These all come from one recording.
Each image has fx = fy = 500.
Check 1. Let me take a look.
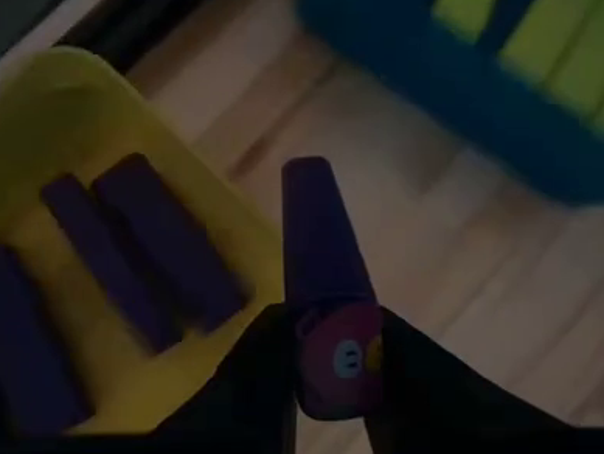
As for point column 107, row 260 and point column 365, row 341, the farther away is point column 107, row 260.
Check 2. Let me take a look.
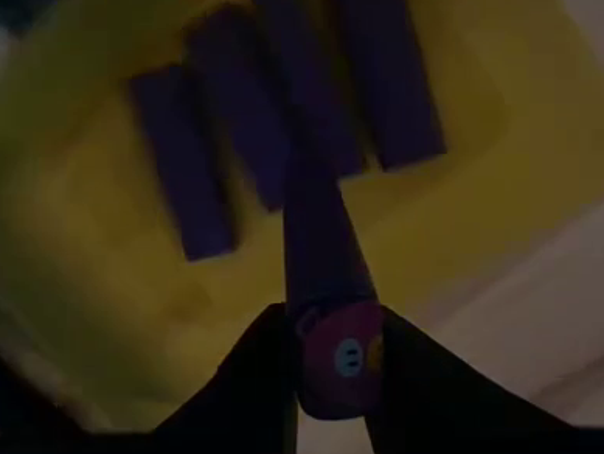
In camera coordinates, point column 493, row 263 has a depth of 207 mm.
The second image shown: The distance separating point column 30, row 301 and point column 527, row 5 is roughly 236 mm.
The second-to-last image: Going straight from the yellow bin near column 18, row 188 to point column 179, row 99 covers 75 mm.
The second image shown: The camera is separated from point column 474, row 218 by 203 mm.
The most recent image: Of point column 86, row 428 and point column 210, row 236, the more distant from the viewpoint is point column 86, row 428.
